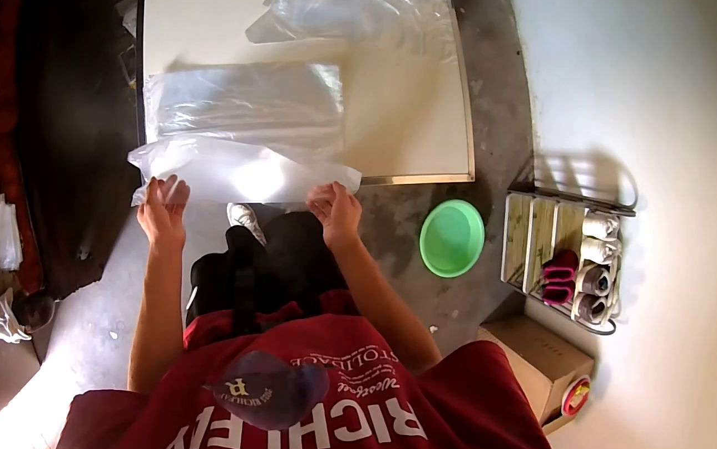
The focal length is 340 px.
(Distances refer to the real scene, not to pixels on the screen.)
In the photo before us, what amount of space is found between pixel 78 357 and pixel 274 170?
1.325 metres

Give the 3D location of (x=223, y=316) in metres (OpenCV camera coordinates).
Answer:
(-0.190, 0.130, 0.446)

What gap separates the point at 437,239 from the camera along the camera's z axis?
1415 millimetres

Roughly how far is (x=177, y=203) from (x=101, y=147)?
0.957 metres

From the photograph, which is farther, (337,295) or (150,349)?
(337,295)

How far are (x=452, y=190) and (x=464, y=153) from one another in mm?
705

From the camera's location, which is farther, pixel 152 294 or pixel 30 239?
pixel 30 239

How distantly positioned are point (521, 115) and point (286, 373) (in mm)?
1651

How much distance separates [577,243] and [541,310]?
353 mm

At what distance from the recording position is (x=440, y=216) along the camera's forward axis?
4.683 ft

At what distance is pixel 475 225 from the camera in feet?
4.725

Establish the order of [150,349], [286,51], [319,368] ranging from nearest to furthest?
[319,368] < [150,349] < [286,51]

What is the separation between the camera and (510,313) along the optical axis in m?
1.599

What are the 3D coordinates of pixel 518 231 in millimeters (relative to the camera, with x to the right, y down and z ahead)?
(805, 20, 1574)

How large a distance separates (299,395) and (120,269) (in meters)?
1.261

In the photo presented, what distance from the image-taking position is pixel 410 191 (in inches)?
55.74

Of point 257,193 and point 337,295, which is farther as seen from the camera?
point 257,193

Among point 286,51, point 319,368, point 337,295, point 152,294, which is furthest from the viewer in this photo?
point 286,51

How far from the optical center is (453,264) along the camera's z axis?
4.684 ft

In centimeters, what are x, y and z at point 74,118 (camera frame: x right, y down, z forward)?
(-105.7, -45.0, 93.1)

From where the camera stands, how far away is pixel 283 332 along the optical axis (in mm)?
381

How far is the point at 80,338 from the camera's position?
41.30 inches

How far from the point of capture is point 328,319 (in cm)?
40.7
